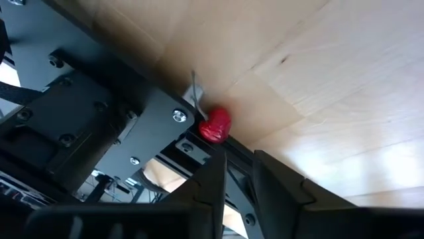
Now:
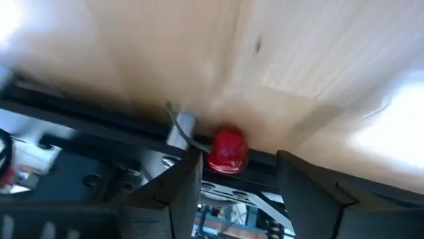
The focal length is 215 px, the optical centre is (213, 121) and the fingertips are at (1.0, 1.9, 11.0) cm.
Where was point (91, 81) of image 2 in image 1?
[139, 29]
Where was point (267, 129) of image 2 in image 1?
[248, 119]
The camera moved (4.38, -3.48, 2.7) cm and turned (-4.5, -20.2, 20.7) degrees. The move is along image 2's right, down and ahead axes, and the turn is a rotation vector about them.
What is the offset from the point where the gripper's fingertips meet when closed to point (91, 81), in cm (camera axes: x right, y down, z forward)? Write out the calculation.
In image 1: (139, 29)
Lens distortion: small
With the camera's turn undone = (139, 29) rotated by (4.5, 20.2, -20.7) degrees = (186, 35)
Shift in x = 186 − 91 = 95 px
Pixels from centre = 186 − 213 = -27 px
Depth = (focal length × move right − pixels from centre × move ahead) ÷ shift = (215 × 4.38 − (-27) × 2.7) ÷ 95 = (941.7 − (-72.9)) ÷ 95 = 1014.6 ÷ 95 = 10.7 cm
Right of the camera = (x − centre x) × depth ÷ focal length = (91 − 213) × 10.7 ÷ 215 = -6.1 cm
Down from the camera = (y − centre y) × depth ÷ focal length = (81 − 121) × 10.7 ÷ 215 = -2.0 cm
Offset = (right, down, depth) − fingertips = (-6.1, -2.0, 10.7) − (1.0, 1.9, 11.0) = (-7.1, -3.9, -0.3) cm
Would the fingertips close on that exact spot? no
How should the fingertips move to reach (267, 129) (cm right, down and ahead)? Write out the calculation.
In image 1: (248, 119)
Lens distortion: small
With the camera's turn undone = (248, 119) rotated by (4.5, 20.2, -20.7) degrees = (326, 72)
Shift in x = 326 − 267 = 59 px
Pixels from centre = 326 − 213 = 113 px
Depth = (focal length × move right − pixels from centre × move ahead) ÷ shift = (215 × 4.38 − 113 × 2.7) ÷ 59 = (941.7 − 305.1) ÷ 59 = 636.6 ÷ 59 = 10.8 cm
Right of the camera = (x − centre x) × depth ÷ focal length = (267 − 213) × 10.8 ÷ 215 = 2.7 cm
Down from the camera = (y − centre y) × depth ÷ focal length = (129 − 121) × 10.8 ÷ 215 = 0.4 cm
Offset = (right, down, depth) − fingertips = (2.7, 0.4, 10.8) − (1.0, 1.9, 11.0) = (1.7, -1.5, -0.2) cm
Would the fingertips close on that exact spot? maybe
